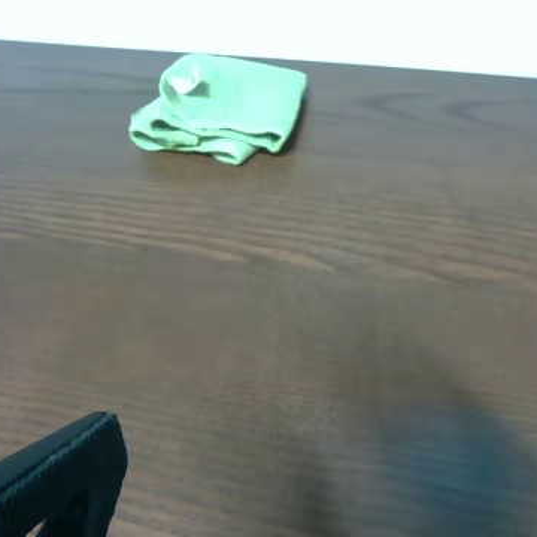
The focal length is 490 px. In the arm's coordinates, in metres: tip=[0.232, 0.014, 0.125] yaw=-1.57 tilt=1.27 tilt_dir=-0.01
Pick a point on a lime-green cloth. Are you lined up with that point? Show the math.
Lime-green cloth: at (224, 109)
Where the gripper would land if lowered vertically: below the image
Gap right in the image ≈ -0.102 m
Gap up in the image ≈ 0.358 m
Image right, in the arm's axes = (cos(yaw), sin(yaw)) = (cos(-1.57), sin(-1.57)) = (0.001, -1.000)
Image up, in the arm's axes = (-sin(yaw), cos(yaw)) = (1.000, 0.001)
Move = gap right · image right + gap up · image up = -0.102 · (0.001, -1.000) + 0.358 · (1.000, 0.001) = (0.358, 0.102) m
New position = tip + move = (0.232, 0.014) + (0.358, 0.102) = (0.590, 0.116) m
Length of the move = √(0.358² + 0.102²) = 0.372 m
Lined up (within 0.02 m)? 0.372 ≥ 0.02, so no
